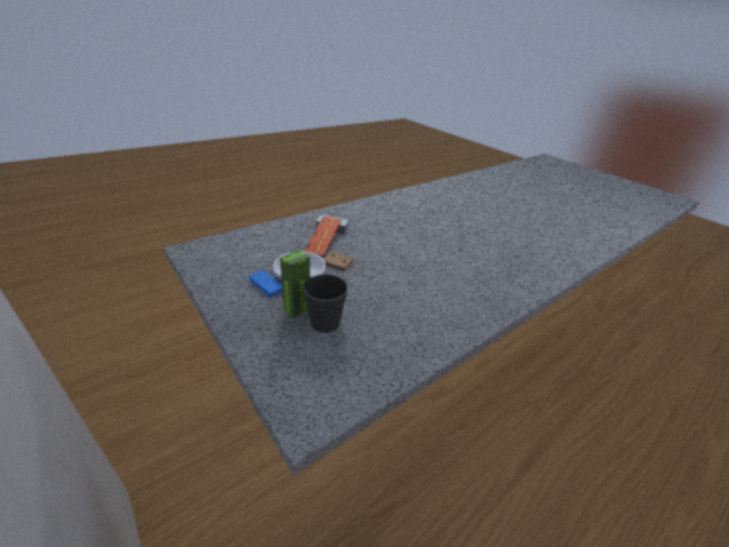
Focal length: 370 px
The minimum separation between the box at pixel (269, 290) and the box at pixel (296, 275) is 2.0 inches.
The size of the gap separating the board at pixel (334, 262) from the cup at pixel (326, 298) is 6.1 inches.
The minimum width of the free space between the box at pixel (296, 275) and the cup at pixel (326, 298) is 0.4 inches.
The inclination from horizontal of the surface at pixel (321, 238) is 12°.
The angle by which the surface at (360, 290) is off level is 0°.
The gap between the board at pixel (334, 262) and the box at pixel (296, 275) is 5.8 inches.
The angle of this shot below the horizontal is 35°.
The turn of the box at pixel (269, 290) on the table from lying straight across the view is 45°.
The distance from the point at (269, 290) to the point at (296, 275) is 5.1 inches.
